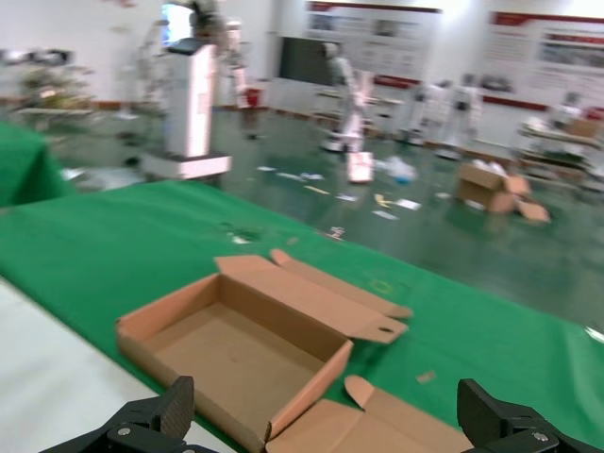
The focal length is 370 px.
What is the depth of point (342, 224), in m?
3.191
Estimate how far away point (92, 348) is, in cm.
46.5
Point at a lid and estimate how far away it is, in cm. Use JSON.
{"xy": [355, 320], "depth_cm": 57.0}
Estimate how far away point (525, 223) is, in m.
4.032
